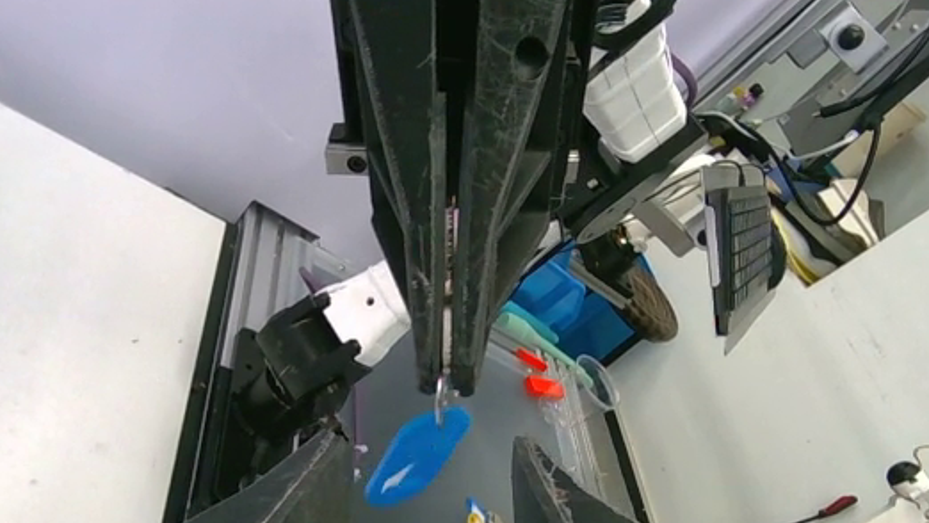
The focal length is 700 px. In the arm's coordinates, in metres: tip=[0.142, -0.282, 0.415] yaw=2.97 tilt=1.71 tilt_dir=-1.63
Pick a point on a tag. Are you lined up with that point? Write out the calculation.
Tag: pixel (415, 459)
Spot straight below the gripper: below the image
Error right in the image ≈ 0.012 m
Error up in the image ≈ 0.018 m
Image right, in the arm's axes = (cos(yaw), sin(yaw)) = (cos(2.97), sin(2.97)) = (-0.985, 0.171)
Image up, in the arm's axes = (-sin(yaw), cos(yaw)) = (-0.171, -0.985)
Move = error right × image right + error up × image up = 0.012 × (-0.985, 0.171) + 0.018 × (-0.171, -0.985) = (-0.015, -0.016) m
Goal = tip + move = (0.142, -0.282) + (-0.015, -0.016) = (0.127, -0.298) m
Distance to move = √((-0.015)² + (-0.016)²) = 0.022 m
Lined up (within 0.02 m)? 0.022 ≥ 0.02, so no
